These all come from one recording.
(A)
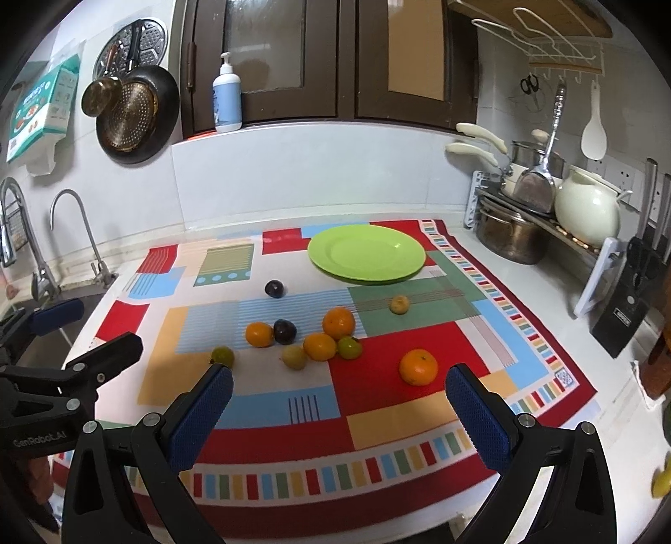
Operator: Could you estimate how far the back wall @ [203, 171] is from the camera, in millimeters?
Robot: 452
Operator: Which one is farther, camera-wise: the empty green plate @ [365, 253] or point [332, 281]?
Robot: empty green plate @ [365, 253]
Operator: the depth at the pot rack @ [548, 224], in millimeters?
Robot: 371
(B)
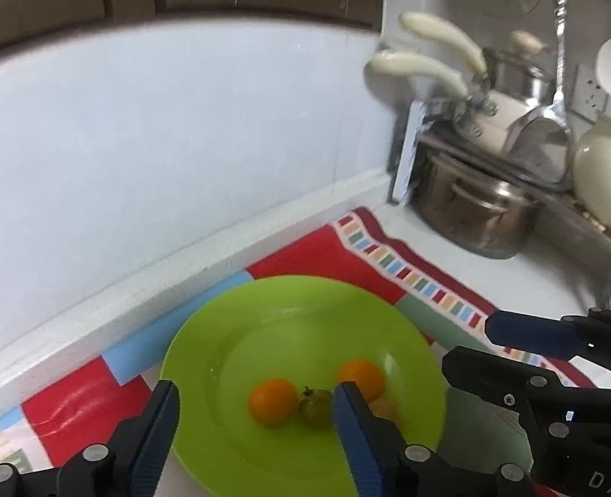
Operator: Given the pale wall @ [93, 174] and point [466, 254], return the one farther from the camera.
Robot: point [466, 254]
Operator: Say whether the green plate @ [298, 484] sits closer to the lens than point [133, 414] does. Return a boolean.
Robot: True
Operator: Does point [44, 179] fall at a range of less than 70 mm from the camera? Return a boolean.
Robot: False
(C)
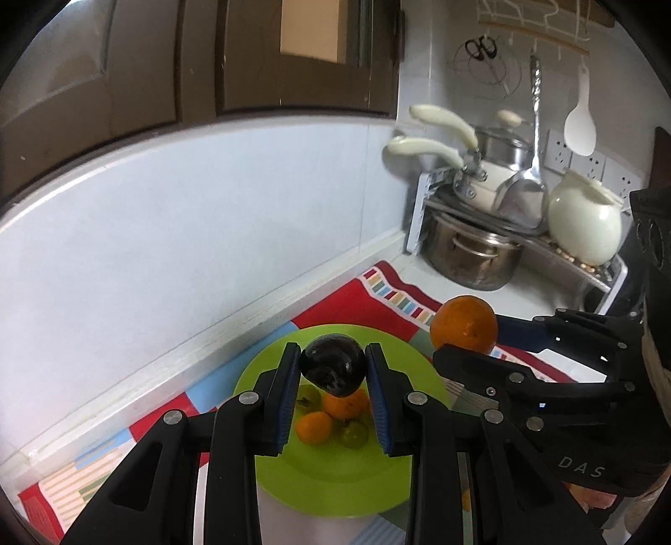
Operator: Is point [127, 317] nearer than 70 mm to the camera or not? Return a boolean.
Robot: False
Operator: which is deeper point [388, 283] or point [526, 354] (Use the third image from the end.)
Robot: point [388, 283]
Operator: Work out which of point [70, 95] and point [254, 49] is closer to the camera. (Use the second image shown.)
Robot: point [70, 95]
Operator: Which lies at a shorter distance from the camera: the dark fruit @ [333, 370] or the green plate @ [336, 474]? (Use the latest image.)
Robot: dark fruit
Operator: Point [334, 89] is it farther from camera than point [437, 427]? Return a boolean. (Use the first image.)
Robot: True
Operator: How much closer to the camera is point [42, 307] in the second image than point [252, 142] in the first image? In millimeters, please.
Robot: 253
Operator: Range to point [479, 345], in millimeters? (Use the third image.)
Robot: 115
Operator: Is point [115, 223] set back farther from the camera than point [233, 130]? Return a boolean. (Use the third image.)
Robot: False
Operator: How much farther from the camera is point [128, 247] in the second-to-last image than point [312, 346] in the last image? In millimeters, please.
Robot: 126
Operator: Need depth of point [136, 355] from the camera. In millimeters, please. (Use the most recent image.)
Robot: 188
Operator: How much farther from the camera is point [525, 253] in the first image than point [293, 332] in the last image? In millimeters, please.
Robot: 173
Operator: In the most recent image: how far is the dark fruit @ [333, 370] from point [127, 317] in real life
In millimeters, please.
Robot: 190
